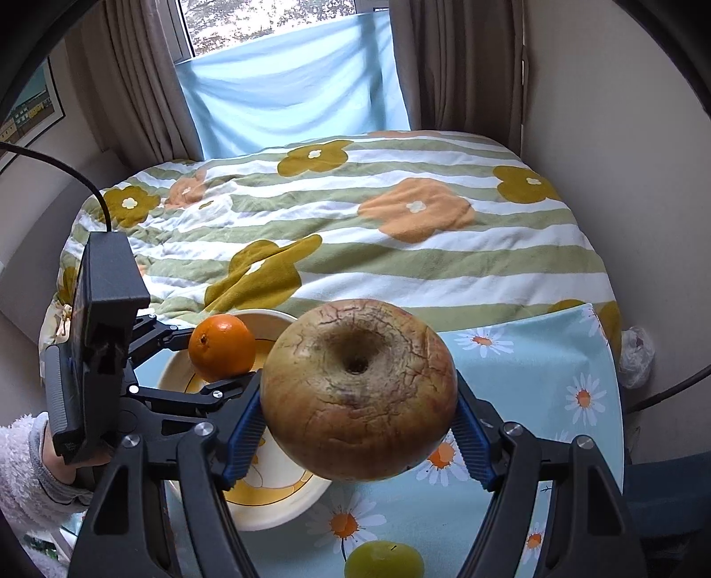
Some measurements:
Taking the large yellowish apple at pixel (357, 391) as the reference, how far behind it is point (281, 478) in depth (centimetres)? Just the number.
10.8
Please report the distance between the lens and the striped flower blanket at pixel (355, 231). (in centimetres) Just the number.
59.1
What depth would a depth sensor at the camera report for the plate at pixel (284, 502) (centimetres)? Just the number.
16.2
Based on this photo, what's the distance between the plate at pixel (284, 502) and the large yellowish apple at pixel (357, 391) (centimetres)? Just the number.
16.3
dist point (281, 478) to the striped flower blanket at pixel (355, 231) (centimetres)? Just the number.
51.1
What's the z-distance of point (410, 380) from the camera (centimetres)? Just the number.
7.7
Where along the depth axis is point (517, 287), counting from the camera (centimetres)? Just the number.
45.4
